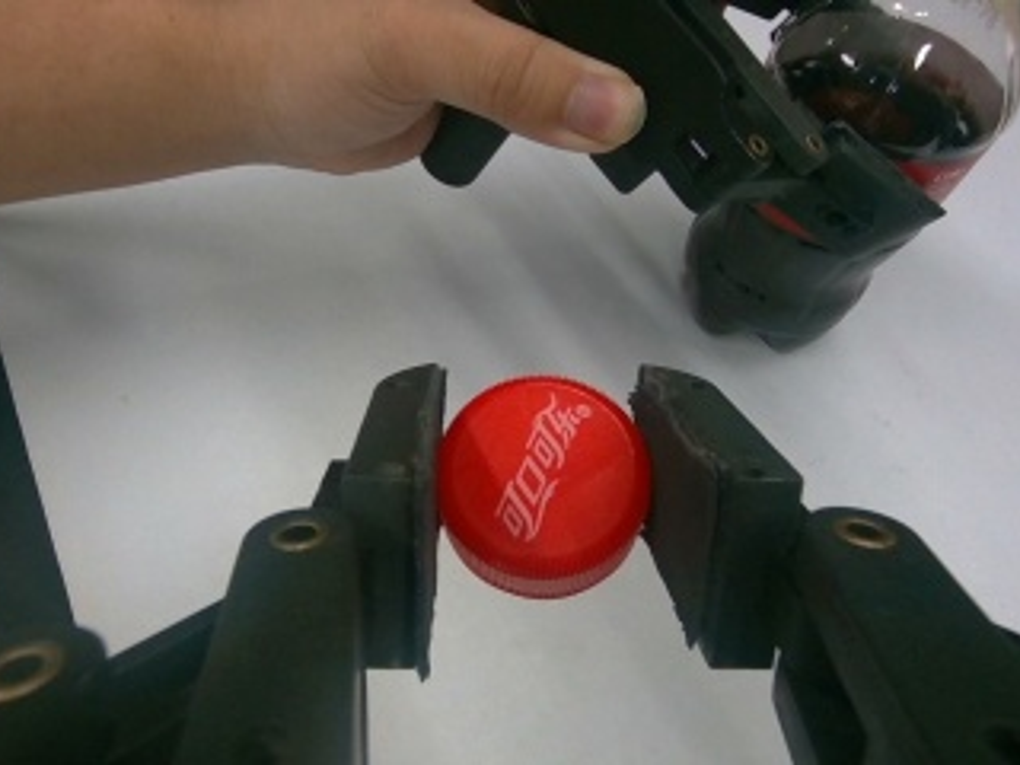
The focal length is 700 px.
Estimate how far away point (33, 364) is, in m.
0.268
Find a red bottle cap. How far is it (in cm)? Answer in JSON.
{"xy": [543, 479], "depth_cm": 8.7}
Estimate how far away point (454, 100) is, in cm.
16.3
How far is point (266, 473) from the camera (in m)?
0.243
